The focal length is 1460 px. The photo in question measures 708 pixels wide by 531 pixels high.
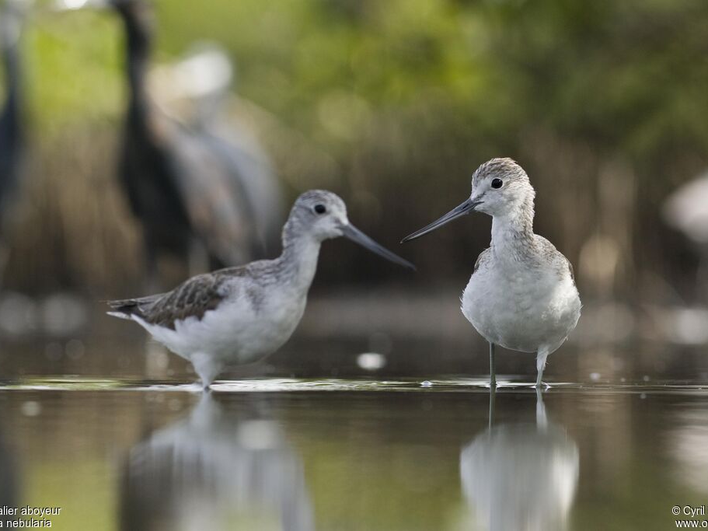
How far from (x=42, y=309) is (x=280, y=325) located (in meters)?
11.3

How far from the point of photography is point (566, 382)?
26.8 ft

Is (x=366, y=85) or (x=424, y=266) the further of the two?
(x=366, y=85)

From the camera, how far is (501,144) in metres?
19.7

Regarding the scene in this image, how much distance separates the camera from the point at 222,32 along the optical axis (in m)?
37.1

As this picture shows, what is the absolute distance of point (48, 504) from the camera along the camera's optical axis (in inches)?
173

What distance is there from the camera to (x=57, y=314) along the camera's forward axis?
1701 cm

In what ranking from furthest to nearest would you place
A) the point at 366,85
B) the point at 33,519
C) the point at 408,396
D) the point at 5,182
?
the point at 366,85
the point at 5,182
the point at 408,396
the point at 33,519

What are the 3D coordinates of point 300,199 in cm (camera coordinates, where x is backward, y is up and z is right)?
(-789, 36, -29)

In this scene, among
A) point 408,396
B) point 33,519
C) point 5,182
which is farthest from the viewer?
point 5,182

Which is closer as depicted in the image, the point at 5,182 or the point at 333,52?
the point at 5,182

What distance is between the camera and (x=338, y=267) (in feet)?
63.3

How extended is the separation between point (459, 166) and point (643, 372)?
10467mm

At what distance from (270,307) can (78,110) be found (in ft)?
65.9

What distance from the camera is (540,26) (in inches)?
770

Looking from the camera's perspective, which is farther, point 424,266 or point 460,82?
point 460,82

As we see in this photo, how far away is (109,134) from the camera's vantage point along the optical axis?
2021 cm

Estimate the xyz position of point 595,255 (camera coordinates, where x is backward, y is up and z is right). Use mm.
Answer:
(-18102, 125, 2996)

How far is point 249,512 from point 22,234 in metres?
15.7

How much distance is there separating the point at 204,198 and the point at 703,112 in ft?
23.1

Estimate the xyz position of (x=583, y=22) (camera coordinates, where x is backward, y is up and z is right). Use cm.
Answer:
(-1929, 320, 303)

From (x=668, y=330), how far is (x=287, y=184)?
741 centimetres

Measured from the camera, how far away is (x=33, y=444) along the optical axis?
5.60m
